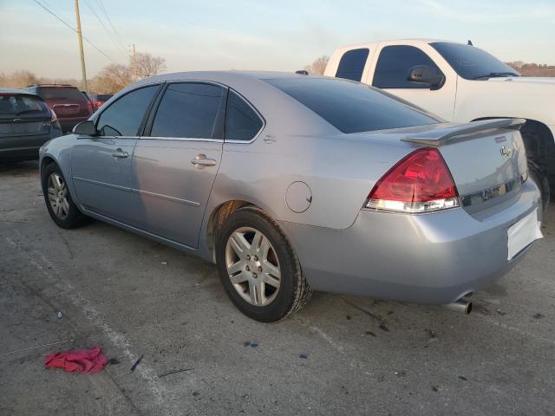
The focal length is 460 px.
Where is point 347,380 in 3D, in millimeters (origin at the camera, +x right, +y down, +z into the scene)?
(358, 887, 2371)

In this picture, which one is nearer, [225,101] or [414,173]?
[414,173]

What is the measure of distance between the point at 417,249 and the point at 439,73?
3771mm

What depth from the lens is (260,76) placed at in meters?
3.20

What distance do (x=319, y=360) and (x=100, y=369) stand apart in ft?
3.88

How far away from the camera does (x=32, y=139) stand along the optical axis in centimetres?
834

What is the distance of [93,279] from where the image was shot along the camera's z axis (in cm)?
367

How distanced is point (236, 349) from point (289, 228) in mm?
771

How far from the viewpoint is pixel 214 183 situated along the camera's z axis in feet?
9.88

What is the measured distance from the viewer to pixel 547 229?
4840 mm

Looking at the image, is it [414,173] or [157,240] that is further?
[157,240]

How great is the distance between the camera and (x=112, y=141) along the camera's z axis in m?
4.02

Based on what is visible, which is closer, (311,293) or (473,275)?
(473,275)

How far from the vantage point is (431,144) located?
7.34ft

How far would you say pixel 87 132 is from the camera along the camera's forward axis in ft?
13.9

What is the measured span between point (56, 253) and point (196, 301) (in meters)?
1.76

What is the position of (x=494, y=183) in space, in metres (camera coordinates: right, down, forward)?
(1.19, -0.13, 2.53)

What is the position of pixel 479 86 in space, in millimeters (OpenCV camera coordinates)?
(2174, -1308, 4965)

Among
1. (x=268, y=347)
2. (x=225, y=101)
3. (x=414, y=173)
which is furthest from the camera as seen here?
(x=225, y=101)

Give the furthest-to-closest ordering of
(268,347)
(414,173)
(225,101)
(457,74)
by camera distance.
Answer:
(457,74) > (225,101) > (268,347) > (414,173)

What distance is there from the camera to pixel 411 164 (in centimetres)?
224

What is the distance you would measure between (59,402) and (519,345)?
2494mm

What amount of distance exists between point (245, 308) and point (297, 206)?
34.8 inches
